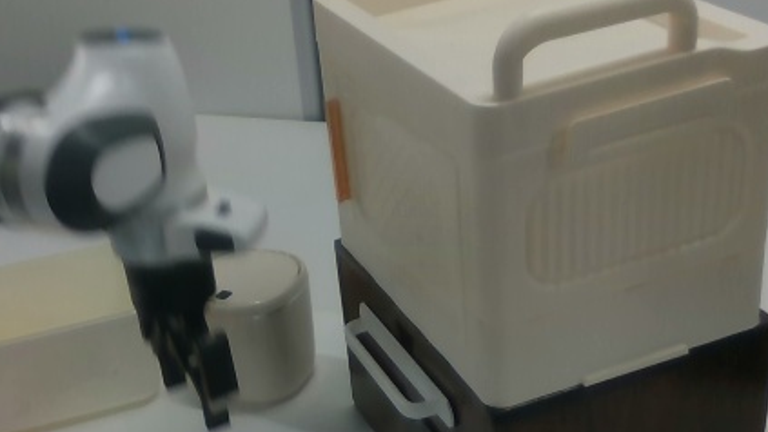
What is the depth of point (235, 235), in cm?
86.9
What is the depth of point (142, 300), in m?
0.921
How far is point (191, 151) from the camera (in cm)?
87.3
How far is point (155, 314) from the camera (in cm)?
92.2
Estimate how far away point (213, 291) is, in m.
0.938
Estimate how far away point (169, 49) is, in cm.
83.0
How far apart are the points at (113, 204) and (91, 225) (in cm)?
2.3
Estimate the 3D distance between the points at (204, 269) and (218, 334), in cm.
5.6
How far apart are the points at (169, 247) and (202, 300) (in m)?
0.065
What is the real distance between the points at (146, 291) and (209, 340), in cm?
6.7
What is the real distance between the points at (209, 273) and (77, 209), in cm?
17.6
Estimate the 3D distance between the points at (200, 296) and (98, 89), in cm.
20.3
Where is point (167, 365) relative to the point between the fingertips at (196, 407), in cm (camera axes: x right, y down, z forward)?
-2.9, -3.8, 1.8
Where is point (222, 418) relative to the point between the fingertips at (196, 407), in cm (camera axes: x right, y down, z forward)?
2.7, 0.7, -5.2
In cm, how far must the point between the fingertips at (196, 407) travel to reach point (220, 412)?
6.1
